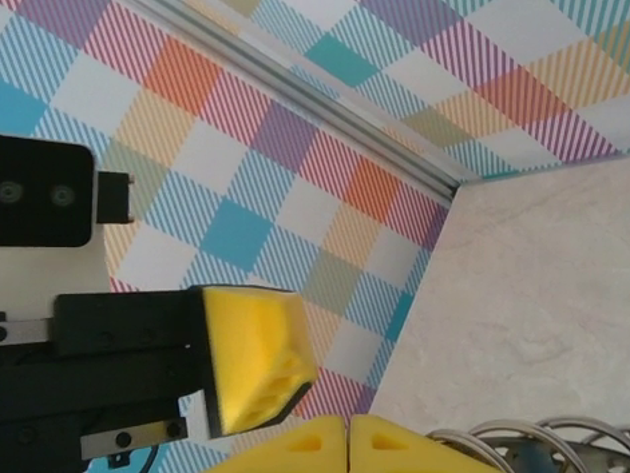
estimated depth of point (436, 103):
0.716 m
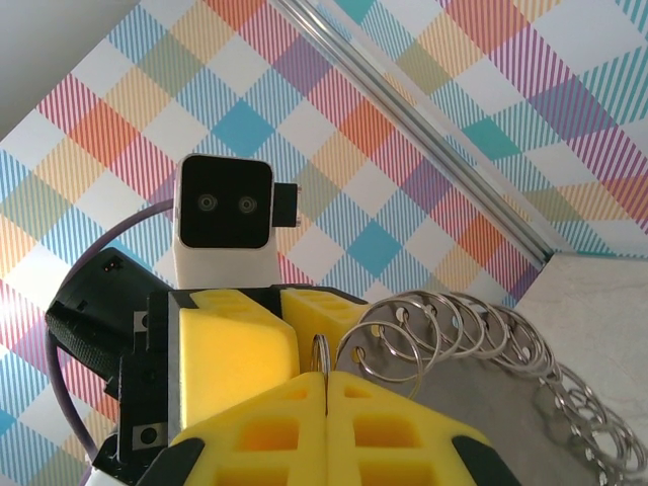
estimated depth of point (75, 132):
0.699 m
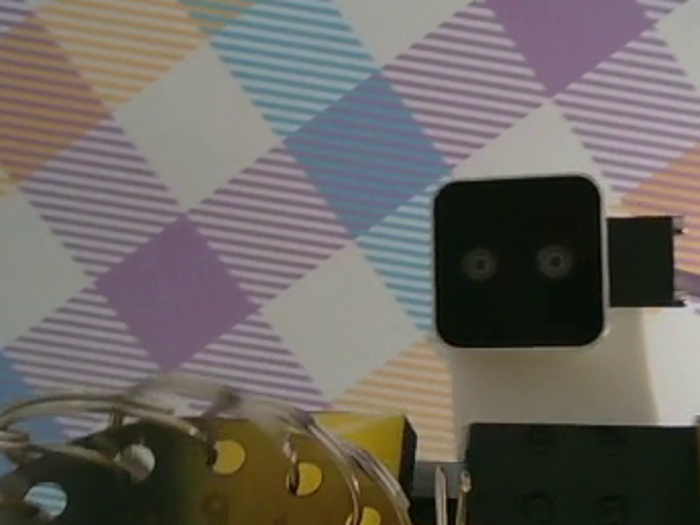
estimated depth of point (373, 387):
0.603 m
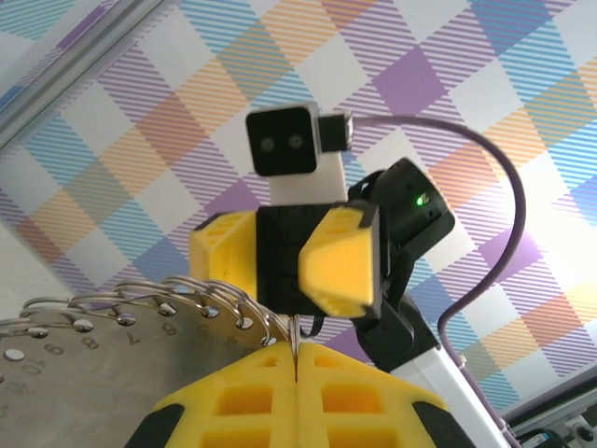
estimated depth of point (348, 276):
0.150 m
